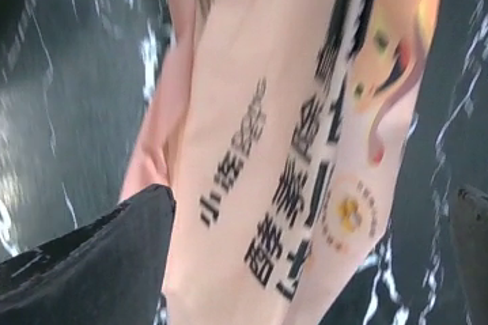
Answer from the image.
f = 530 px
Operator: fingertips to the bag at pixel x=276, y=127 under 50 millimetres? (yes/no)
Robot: No.
